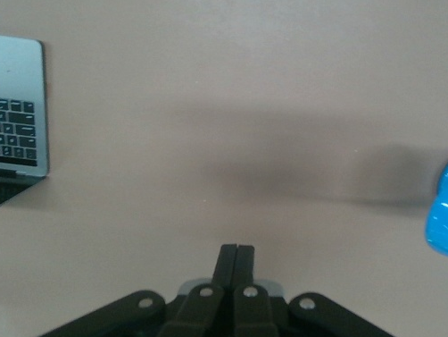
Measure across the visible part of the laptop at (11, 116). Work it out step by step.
True span: about 22.9 cm
Edges: (11, 37), (11, 197)
Span in the image = 197 - 37 = 160 px
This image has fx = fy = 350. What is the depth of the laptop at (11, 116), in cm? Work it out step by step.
Depth = focal length * true span / span in the image = 350 * 22.9 / 160 = 50.1 cm
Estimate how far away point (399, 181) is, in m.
0.556
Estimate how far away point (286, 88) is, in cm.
51.9
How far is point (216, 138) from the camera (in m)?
0.538
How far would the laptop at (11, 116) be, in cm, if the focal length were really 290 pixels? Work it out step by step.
Depth = focal length * true span / span in the image = 290 * 22.9 / 160 = 41.5 cm
